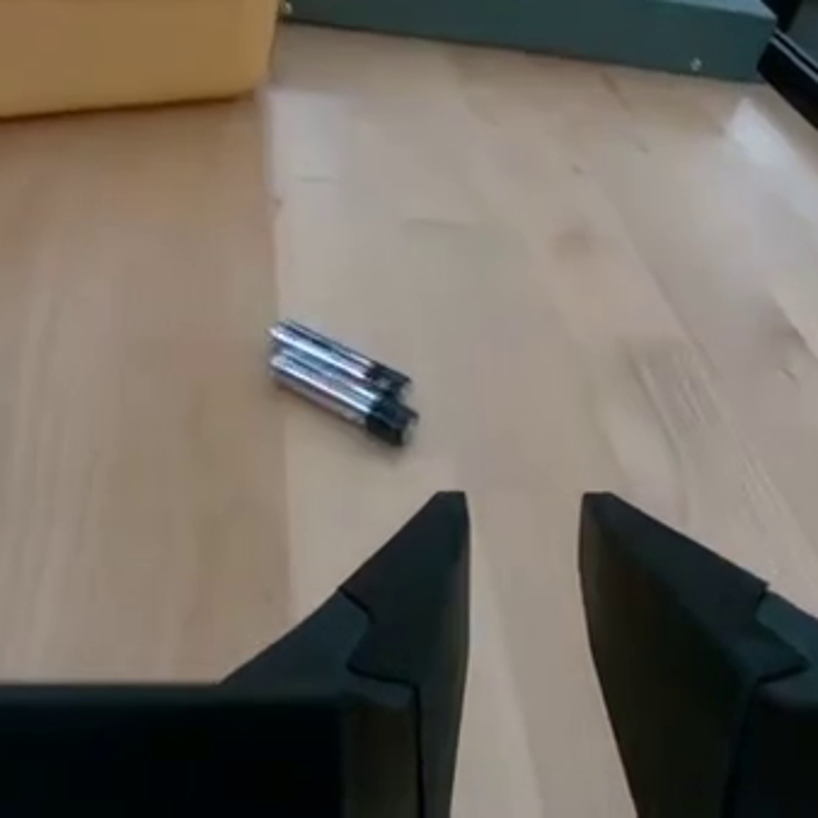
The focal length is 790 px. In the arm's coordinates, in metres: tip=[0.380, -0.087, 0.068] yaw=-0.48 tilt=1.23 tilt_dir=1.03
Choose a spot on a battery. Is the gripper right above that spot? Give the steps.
Battery: at (347, 398)
Where the gripper would land: (442, 755)
Offset right in the image ~ -0.030 m
Offset up in the image ~ 0.092 m
Image right, in the arm's axes = (cos(yaw), sin(yaw)) = (cos(-0.48), sin(-0.48)) = (0.887, -0.462)
Image up, in the arm's axes = (-sin(yaw), cos(yaw)) = (0.462, 0.887)
Move = offset right * image right + offset up * image up = -0.030 * (0.887, -0.462) + 0.092 * (0.462, 0.887) = (0.016, 0.095) m
Goal = tip + move = (0.380, -0.087) + (0.016, 0.095) = (0.396, 0.008) m
Distance to move = sqrt(0.016**2 + 0.095**2) = 0.096 m
Lined up (within 0.02 m)? 0.096 >= 0.02, so no
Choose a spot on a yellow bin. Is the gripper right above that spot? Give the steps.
Yellow bin: at (85, 27)
Where the gripper would land: (442, 755)
Offset right in the image ~ -0.139 m
Offset up in the image ~ 0.222 m
Image right, in the arm's axes = (cos(yaw), sin(yaw)) = (cos(-0.48), sin(-0.48)) = (0.887, -0.462)
Image up, in the arm's axes = (-sin(yaw), cos(yaw)) = (0.462, 0.887)
Move = offset right * image right + offset up * image up = -0.139 * (0.887, -0.462) + 0.222 * (0.462, 0.887) = (-0.021, 0.261) m
Goal = tip + move = (0.380, -0.087) + (-0.021, 0.261) = (0.359, 0.174) m
Distance to move = sqrt((-0.021)**2 + 0.261**2) = 0.262 m
Lined up (within 0.02 m)? 0.262 >= 0.02, so no
